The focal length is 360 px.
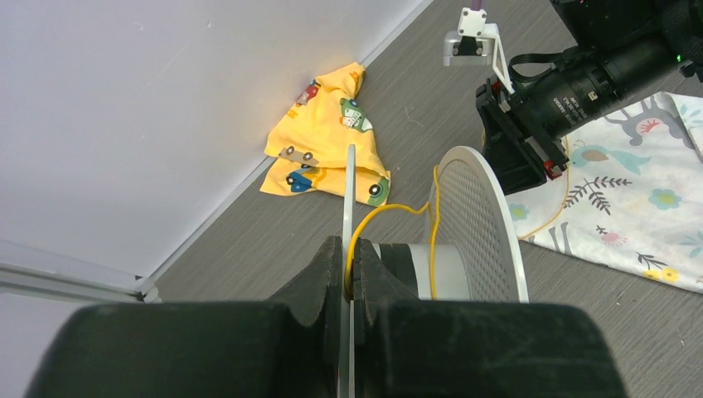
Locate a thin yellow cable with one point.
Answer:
(385,207)

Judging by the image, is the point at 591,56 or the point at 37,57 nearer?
the point at 591,56

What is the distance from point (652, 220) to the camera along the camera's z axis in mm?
388

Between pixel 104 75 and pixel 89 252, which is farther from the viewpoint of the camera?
pixel 89 252

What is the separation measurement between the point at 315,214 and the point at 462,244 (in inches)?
16.18

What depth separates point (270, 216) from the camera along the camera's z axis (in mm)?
627

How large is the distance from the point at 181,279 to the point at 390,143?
17.82 inches

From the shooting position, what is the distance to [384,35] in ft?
2.267

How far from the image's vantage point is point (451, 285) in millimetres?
189

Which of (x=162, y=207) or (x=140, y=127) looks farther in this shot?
(x=162, y=207)

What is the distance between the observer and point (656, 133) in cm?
42.4

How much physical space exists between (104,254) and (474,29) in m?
0.678

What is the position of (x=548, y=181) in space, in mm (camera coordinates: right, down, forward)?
(251, -26, 454)

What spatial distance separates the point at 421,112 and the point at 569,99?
0.306 metres

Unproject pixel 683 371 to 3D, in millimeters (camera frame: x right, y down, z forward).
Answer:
(314, 160, 336)

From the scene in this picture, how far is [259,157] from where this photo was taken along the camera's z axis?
69.7 cm

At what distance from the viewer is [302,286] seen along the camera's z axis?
8.9 cm

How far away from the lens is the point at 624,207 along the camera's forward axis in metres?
0.405
